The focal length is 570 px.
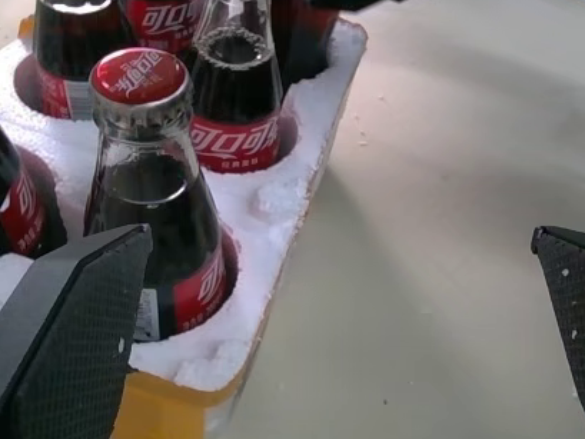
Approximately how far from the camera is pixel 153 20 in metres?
0.310

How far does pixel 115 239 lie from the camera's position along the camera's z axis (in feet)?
0.294

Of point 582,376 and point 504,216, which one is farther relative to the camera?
point 504,216

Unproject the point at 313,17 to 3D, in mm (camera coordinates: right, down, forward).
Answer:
(11, -105, 288)

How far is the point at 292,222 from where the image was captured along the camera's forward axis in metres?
0.228

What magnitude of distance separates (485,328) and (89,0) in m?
0.264

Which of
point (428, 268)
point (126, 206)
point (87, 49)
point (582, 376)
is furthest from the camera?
point (428, 268)

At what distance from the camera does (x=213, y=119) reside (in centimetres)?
24.8

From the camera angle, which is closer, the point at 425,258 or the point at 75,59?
the point at 75,59

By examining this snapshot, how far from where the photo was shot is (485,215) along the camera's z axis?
1.235 feet

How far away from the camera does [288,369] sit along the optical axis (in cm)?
28.4

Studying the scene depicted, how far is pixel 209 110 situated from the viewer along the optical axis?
24.6 centimetres

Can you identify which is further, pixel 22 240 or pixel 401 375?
pixel 401 375

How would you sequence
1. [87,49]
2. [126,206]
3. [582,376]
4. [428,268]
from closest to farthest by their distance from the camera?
[582,376] → [126,206] → [87,49] → [428,268]

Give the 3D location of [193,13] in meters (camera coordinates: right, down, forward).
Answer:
(-0.057, -0.119, 0.319)

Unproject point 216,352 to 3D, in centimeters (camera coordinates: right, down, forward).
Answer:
(-2.5, 4.4, 18.8)

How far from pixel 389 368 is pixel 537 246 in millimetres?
202

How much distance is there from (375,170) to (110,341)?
32.1cm

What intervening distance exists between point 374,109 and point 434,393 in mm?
226

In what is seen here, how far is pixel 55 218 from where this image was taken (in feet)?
0.727

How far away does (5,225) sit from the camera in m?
0.197

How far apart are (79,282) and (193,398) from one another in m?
0.123

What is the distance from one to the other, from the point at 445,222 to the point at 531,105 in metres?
0.175
